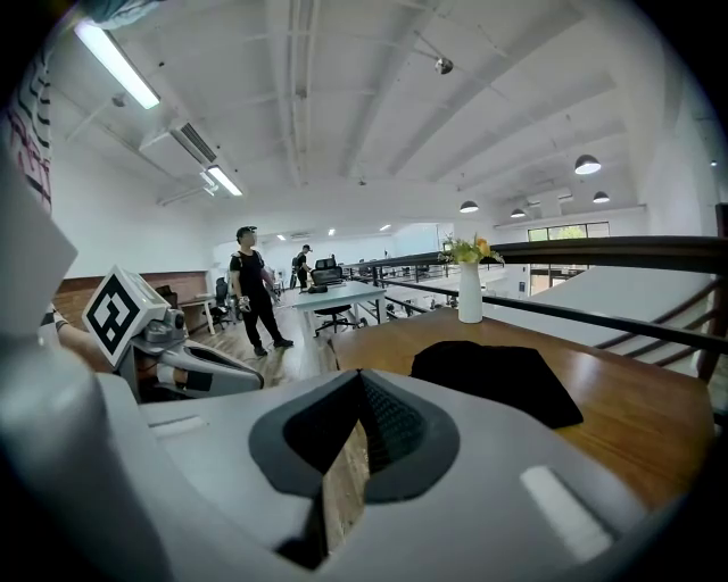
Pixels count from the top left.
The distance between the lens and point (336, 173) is 3.95m.
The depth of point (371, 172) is 4.03m.
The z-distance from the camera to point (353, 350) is 0.55m.
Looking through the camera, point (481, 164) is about 3.37m away.
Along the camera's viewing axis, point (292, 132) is 2.34m out.
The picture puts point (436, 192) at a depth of 4.65m.
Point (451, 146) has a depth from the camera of 2.98m.
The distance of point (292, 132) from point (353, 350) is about 3.65m.
